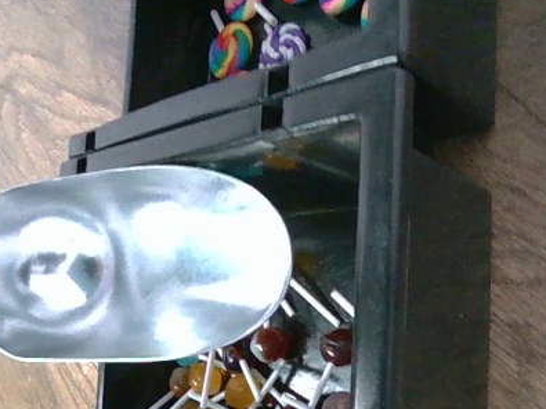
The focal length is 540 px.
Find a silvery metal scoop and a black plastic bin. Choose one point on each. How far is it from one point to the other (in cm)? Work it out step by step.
Silvery metal scoop: at (122, 264), depth: about 17.5 cm
Black plastic bin: at (396, 223), depth: about 10.6 cm
Offset in the image plane: about 7.6 cm
Depth offset = 17.5 - 10.6 = 6.9 cm
Total distance = sqrt(offset in the image plane^2 + depth offset^2) = sqrt(7.6^2 + 6.9^2) = 10.3 cm
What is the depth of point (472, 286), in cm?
14.6
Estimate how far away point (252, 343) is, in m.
0.219
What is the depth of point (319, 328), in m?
0.207
